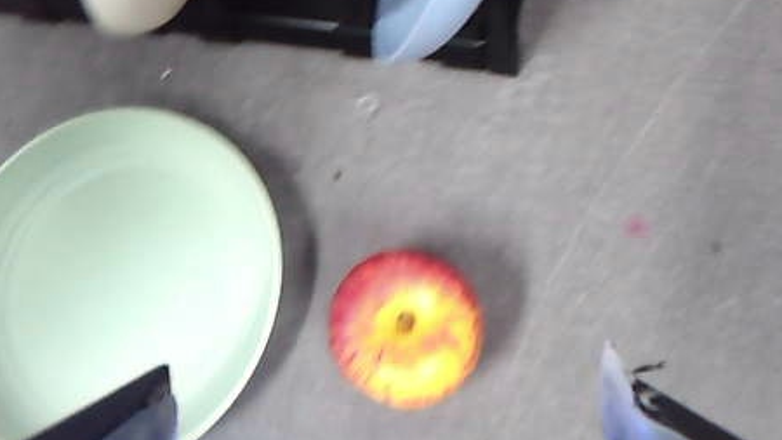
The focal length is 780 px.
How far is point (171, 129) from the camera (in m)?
0.440
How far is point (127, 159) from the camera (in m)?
0.460
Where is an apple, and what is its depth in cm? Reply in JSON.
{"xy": [405, 312], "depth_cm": 34.0}
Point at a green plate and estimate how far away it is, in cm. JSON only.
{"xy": [115, 254], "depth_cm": 44.7}
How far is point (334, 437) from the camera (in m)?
0.394
